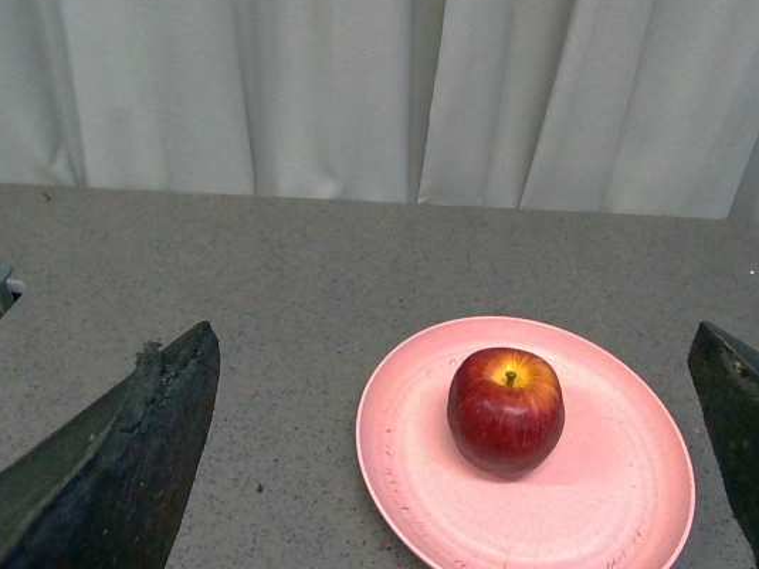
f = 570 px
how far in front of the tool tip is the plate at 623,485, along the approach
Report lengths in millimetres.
around 167 mm

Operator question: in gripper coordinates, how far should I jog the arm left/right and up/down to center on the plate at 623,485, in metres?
0.144 m right / 0.270 m down

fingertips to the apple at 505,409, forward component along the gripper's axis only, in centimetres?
around 16.9 cm

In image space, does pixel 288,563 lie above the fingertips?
no

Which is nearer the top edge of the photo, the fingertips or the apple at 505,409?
the fingertips

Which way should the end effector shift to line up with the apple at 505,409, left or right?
right

